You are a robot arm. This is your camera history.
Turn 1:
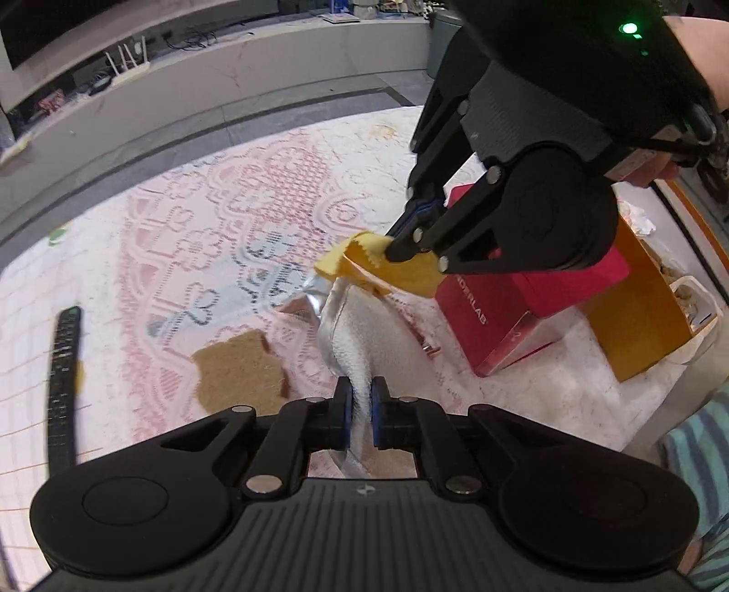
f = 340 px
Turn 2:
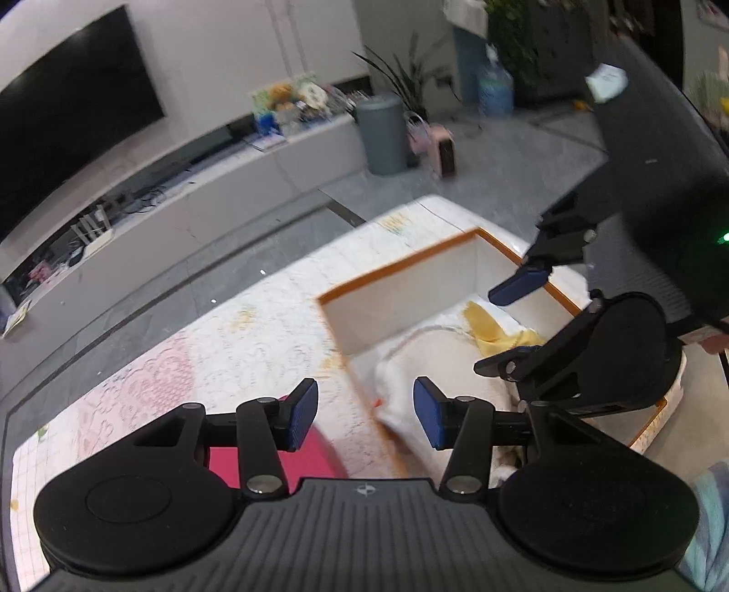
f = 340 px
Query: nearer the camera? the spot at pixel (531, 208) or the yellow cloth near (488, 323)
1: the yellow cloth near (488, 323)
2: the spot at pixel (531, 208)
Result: 1
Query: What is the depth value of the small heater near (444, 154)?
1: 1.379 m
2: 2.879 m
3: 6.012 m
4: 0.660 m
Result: 1
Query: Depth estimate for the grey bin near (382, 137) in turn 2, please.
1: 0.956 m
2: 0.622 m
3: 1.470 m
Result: 3
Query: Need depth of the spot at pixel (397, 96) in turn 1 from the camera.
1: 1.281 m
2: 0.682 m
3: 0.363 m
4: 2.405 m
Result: 1
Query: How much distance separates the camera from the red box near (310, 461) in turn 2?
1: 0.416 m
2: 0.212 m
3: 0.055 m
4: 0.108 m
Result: 2
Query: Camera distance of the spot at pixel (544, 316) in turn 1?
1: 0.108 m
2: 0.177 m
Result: 2
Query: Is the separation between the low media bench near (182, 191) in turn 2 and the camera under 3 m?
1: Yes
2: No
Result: 1
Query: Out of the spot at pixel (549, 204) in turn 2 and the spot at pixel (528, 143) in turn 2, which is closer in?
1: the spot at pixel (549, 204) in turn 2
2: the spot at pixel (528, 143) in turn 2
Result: 1
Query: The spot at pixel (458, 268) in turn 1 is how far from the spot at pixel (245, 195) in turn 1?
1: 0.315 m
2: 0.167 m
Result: 1
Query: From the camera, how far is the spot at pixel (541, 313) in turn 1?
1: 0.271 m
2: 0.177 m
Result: 2
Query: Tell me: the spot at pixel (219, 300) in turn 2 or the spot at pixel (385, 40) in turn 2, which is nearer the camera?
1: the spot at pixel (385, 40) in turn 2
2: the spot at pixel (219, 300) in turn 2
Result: 2
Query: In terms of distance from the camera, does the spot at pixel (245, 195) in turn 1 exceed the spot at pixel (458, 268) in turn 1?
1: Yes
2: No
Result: 1
